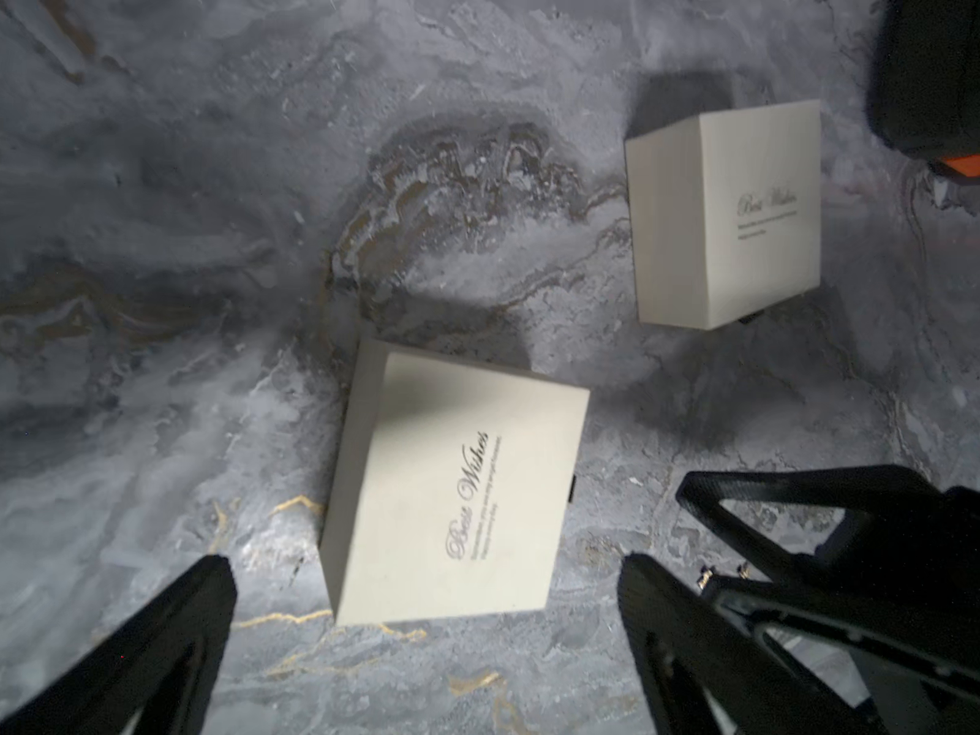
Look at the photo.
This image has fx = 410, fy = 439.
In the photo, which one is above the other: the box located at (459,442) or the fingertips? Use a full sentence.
In the photo, the box located at (459,442) is above the fingertips.
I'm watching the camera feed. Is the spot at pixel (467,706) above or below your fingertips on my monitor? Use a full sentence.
In the picture, the spot at pixel (467,706) is below the fingertips.
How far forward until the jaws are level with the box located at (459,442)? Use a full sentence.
Looking down the gripper's axis, the fingertips are behind the box located at (459,442) by 4 centimeters.
